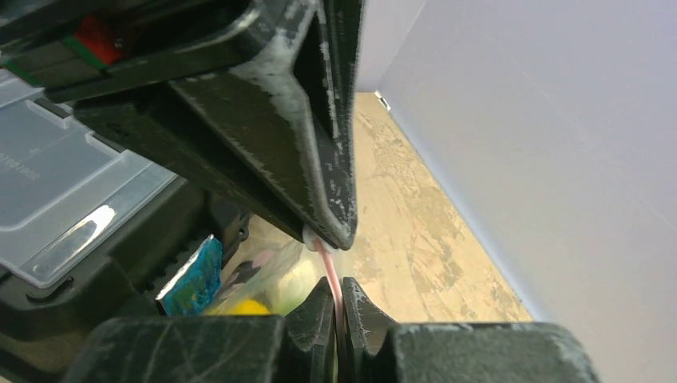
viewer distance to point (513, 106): 0.555m.
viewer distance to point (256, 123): 0.064m.
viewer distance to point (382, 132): 0.708m.
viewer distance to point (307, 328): 0.083m.
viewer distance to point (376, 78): 0.784m.
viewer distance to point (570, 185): 0.501m.
